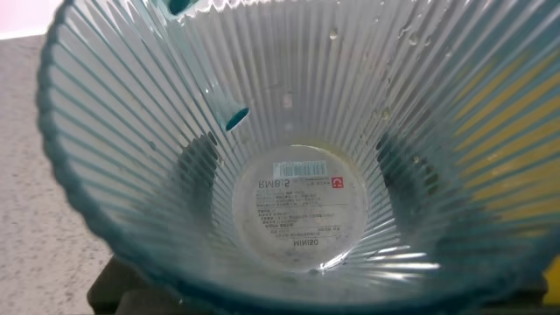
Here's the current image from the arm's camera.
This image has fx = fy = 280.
Given the surface at (83, 245) and the surface at (15, 75), return the one closer to the camera.
surface at (83, 245)
Tell me the distance from the viewpoint to the surface at (35, 263). Measure in cm.
26.7
Camera-to-surface at (47, 187) range? Measure in cm.
28.0
In this picture, how far from the camera is the surface at (53, 246)? Measure in cm.
26.7
